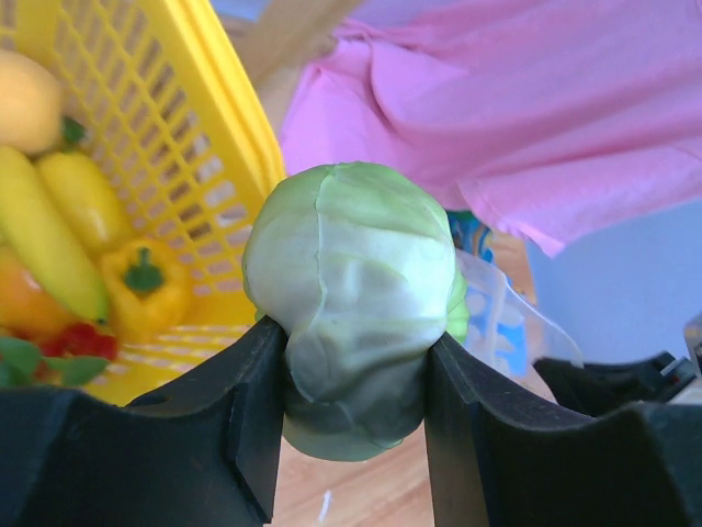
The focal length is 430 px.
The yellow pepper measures 5.7 cm across.
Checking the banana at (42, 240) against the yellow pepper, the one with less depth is the banana.
